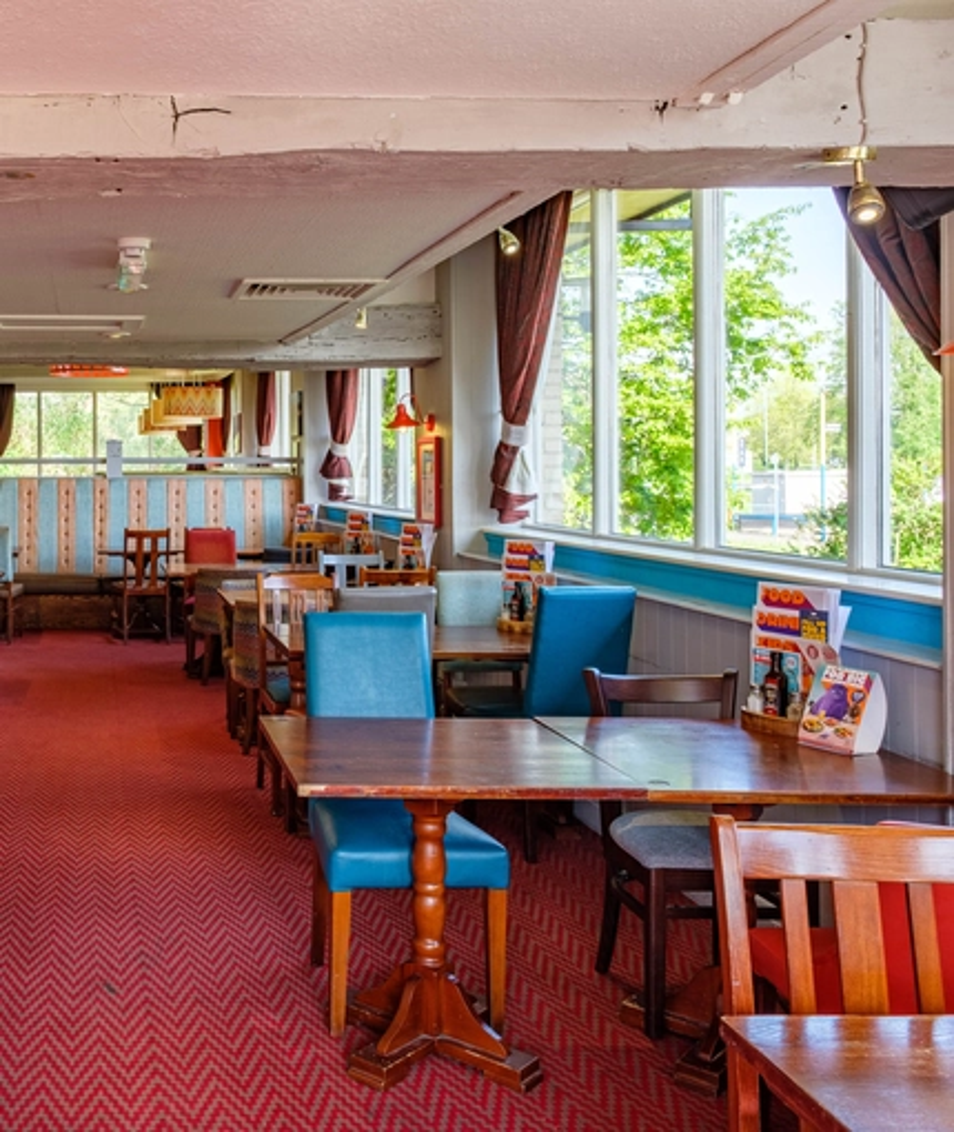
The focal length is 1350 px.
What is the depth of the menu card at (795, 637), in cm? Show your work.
Opposite edges: (799, 585), (800, 695)
Actual size ≈ 31.0 cm
Size in pixels = √((800 - 799)² + (695 - 585)²) = 110 px
Distance = focal length × actual size / size in pixels = 1350 × 31.0 / 110 = 380.5 cm
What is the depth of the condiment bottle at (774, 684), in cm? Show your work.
Opposite edges: (774, 651), (774, 716)
Actual size ≈ 18.3 cm
Size in pixels = 716 - 651 = 65 px
Distance = focal length × actual size / size in pixels = 1350 × 18.3 / 65 = 380.1 cm
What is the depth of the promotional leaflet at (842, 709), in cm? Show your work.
Opposite edges: (854, 668), (837, 753)
Actual size ≈ 22.7 cm
Size in pixels = √((854 - 837)² + (753 - 668)²) = 87 px
Distance = focal length × actual size / size in pixels = 1350 × 22.7 / 87 = 352.2 cm
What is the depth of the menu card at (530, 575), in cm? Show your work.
Opposite edges: (527, 538), (525, 623)
Actual size ≈ 39.6 cm
Size in pixels = √((527 - 525)² + (623 - 538)²) = 85 px
Distance = focal length × actual size / size in pixels = 1350 × 39.6 / 85 = 628.9 cm
